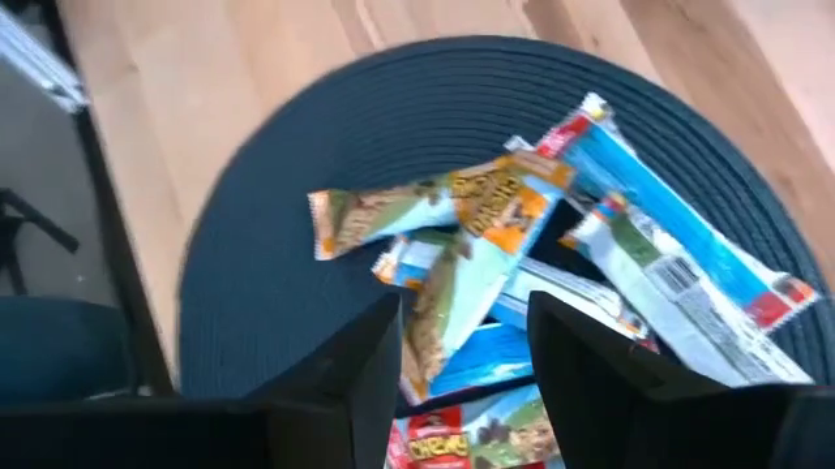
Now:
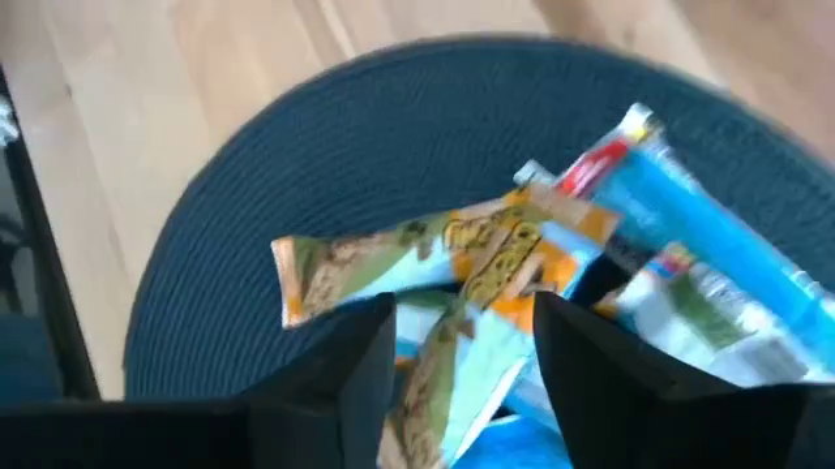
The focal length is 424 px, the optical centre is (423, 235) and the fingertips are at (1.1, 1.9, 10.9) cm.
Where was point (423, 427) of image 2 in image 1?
[430, 326]
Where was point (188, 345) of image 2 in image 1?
[235, 276]
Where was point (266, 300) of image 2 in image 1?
[304, 237]
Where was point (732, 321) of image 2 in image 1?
[652, 246]
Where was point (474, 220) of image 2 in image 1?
[472, 178]
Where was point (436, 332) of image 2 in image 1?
[441, 258]
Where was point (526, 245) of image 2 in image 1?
[510, 192]
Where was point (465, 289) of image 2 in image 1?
[464, 224]
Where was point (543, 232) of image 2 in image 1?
[523, 183]
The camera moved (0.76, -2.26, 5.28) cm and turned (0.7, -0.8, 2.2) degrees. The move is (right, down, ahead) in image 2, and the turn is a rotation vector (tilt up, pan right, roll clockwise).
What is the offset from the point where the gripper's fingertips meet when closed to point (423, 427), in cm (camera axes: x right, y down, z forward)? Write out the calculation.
In image 1: (430, 326)
Lens distortion: small
Without the rotation = (430, 326) rotated by (-0.7, 0.8, -2.2) degrees = (440, 331)
Shift in y = 331 - 427 = -96 px
Pixels from centre = 331 - 235 = 96 px
Depth = (focal length × move down - pixels from centre × move ahead) / shift = (424 × (-2.26) - 96 × 5.28) / (-96) = (-958.24 - 506.88) / (-96) = -1465.12 / (-96) = 15.3 cm
Right of the camera = (x - centre x) × depth / focal length = (423 - 423) × 15.3 / 424 = 0.0 cm
Down from the camera = (y - centre y) × depth / focal length = (427 - 235) × 15.3 / 424 = 6.9 cm
Offset = (right, down, depth) - fingertips = (0.0, 6.9, 15.3) - (1.1, 1.9, 10.9) = (-1.1, 5.0, 4.4) cm
Between the fingers? no
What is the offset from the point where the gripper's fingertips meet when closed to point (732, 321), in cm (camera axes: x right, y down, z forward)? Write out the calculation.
In image 1: (652, 246)
Lens distortion: small
Without the rotation = (652, 246) rotated by (-0.7, 0.8, -2.2) degrees = (660, 242)
Shift in y = 242 - 321 = -79 px
Pixels from centre = 242 - 235 = 7 px
Depth = (focal length × move down - pixels from centre × move ahead) / shift = (424 × (-2.26) - 7 × 5.28) / (-79) = (-958.24 - 36.96) / (-79) = -995.2 / (-79) = 12.6 cm
Right of the camera = (x - centre x) × depth / focal length = (732 - 423) × 12.6 / 424 = 9.2 cm
Down from the camera = (y - centre y) × depth / focal length = (321 - 235) × 12.6 / 424 = 2.6 cm
Offset = (right, down, depth) - fingertips = (9.2, 2.6, 12.6) - (1.1, 1.9, 10.9) = (8.1, 0.7, 1.7) cm
Between the fingers? no
